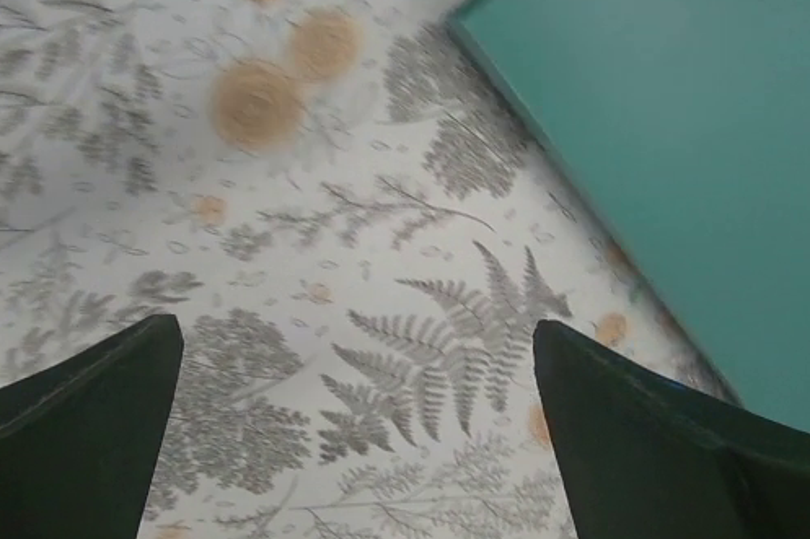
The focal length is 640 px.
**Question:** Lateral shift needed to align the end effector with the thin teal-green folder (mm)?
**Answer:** Should be 158 mm to the right.

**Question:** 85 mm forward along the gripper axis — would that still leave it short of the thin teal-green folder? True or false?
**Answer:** true

